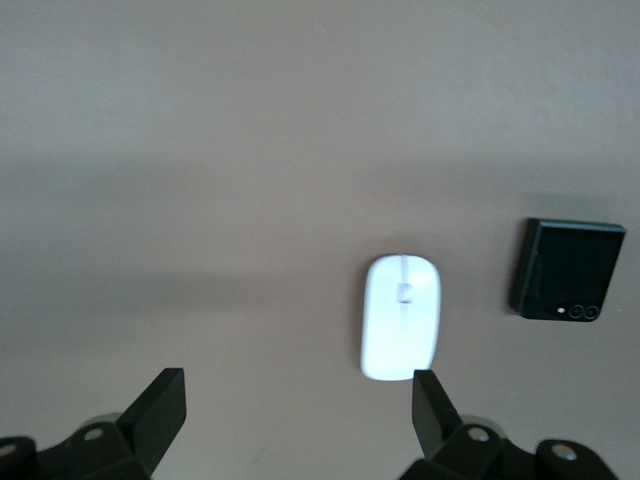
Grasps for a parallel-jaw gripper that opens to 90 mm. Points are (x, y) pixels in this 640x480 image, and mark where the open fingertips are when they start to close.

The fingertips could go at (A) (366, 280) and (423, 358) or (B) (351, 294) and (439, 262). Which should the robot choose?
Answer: B

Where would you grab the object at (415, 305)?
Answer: [[349, 318], [443, 317]]

